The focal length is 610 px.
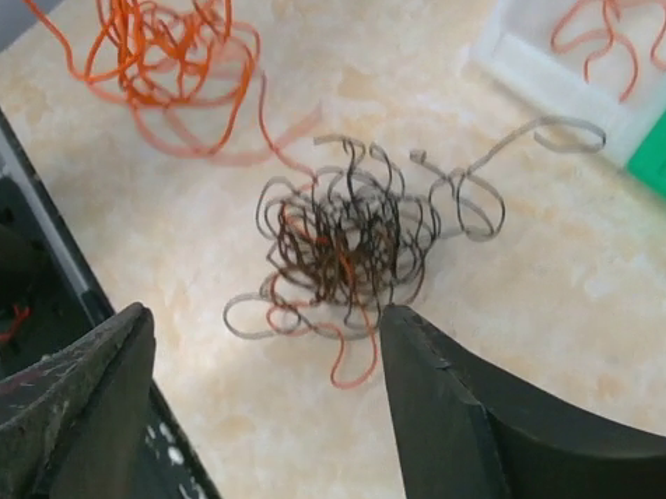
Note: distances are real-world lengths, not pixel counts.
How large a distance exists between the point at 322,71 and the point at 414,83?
7.4 centimetres

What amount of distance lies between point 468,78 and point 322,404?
0.791ft

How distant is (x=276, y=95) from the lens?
465 mm

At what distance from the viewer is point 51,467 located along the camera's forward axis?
0.260 ft

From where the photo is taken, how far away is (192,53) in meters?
0.508

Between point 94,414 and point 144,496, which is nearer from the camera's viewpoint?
point 94,414

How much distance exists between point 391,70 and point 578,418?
0.394 metres

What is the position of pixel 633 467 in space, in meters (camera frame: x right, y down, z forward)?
(0.023, 0.017, 0.049)

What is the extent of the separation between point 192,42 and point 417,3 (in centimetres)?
19.2

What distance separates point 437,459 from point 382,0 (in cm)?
43.6

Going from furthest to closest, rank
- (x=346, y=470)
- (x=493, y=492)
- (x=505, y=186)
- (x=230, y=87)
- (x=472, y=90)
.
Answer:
(x=230, y=87) → (x=472, y=90) → (x=505, y=186) → (x=346, y=470) → (x=493, y=492)

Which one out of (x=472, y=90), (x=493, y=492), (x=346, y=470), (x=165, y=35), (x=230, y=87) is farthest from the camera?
(x=165, y=35)

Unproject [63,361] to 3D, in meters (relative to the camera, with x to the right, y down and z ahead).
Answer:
(-0.046, 0.019, 0.099)

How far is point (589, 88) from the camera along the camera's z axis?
1.144ft

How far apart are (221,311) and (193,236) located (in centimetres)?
6.4

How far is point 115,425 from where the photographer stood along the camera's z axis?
111 mm

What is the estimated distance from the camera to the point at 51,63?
0.556 meters

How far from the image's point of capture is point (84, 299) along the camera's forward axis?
1.441 ft

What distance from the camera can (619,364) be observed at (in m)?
0.334

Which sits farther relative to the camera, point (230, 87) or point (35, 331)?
point (230, 87)

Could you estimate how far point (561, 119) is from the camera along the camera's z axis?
362mm

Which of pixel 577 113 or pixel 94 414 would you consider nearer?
pixel 94 414

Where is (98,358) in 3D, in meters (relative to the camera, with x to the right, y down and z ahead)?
(-0.041, 0.019, 0.103)
